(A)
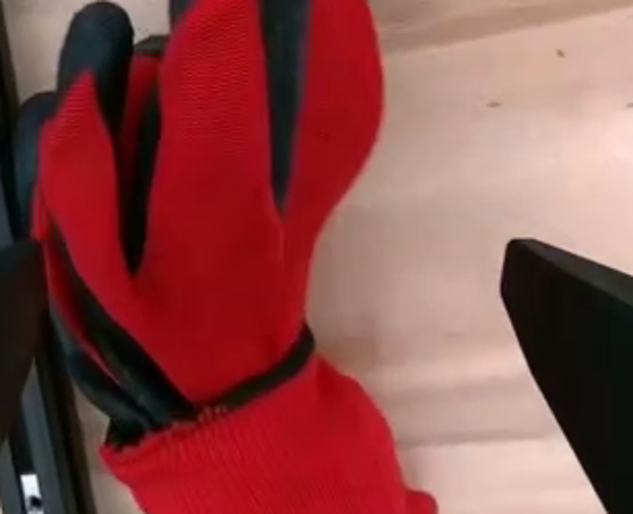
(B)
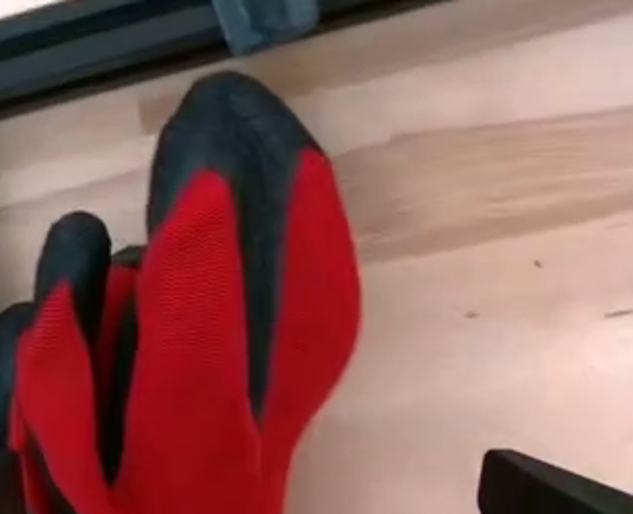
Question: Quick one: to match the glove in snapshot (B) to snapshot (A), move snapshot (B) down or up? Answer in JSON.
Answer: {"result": "up"}

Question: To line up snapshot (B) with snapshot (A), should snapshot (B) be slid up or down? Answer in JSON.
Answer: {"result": "up"}

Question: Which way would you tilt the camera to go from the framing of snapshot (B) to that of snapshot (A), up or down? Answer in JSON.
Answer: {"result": "down"}

